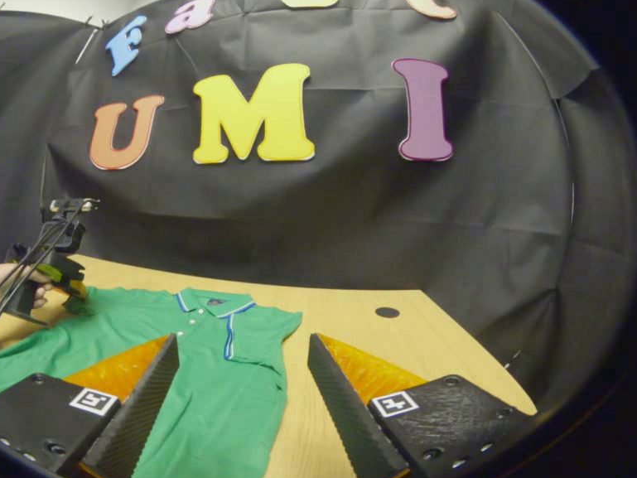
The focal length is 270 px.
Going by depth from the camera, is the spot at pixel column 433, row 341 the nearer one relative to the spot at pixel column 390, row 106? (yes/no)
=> yes
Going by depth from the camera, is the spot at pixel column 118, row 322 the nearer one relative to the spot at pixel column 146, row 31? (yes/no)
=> yes
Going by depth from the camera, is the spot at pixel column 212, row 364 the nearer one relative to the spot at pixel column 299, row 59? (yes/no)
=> yes
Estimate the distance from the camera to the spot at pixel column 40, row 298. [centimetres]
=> 22.9
